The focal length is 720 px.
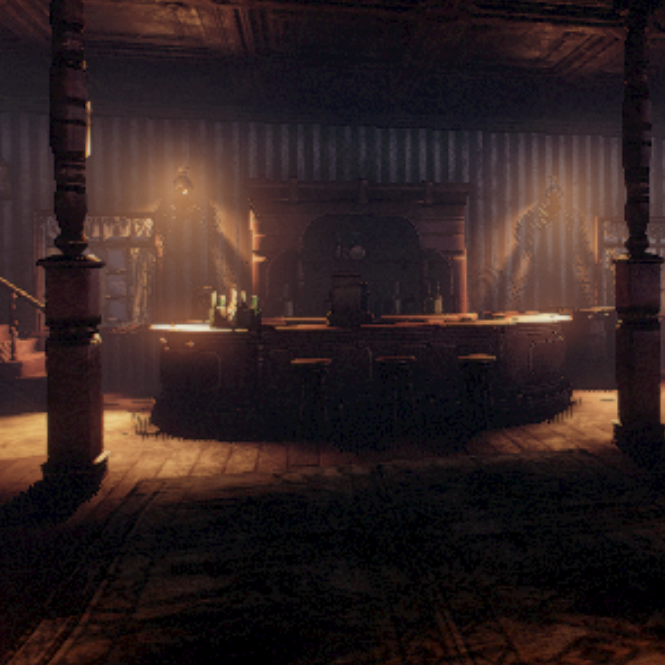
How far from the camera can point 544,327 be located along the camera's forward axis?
8245 millimetres

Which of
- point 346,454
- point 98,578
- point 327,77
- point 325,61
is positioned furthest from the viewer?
point 327,77

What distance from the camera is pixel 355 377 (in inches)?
313

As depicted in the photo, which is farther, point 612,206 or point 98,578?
point 612,206

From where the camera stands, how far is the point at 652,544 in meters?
3.68

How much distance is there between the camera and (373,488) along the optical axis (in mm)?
5088

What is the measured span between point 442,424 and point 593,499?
2.91 m

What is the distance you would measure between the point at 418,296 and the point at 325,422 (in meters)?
3.95

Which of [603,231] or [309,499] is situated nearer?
[309,499]

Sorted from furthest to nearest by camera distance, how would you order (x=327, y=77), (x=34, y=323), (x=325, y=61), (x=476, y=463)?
(x=34, y=323)
(x=327, y=77)
(x=325, y=61)
(x=476, y=463)

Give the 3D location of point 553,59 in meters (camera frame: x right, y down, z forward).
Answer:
(2.49, -3.07, 7.62)

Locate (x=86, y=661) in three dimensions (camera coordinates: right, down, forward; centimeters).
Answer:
(-89, 124, 308)

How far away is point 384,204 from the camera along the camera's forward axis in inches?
405

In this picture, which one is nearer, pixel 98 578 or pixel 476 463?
pixel 98 578

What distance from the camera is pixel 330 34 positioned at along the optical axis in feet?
23.7

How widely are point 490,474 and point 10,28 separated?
6.23 meters

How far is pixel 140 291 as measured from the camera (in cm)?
1060

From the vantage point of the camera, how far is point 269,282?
10275 mm

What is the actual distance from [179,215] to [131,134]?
1.25 m

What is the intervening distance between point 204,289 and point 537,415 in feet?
15.8

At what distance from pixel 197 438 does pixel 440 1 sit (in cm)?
463

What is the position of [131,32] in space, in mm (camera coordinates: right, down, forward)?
(-1891, -2981, 7490)

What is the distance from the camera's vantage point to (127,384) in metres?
10.7
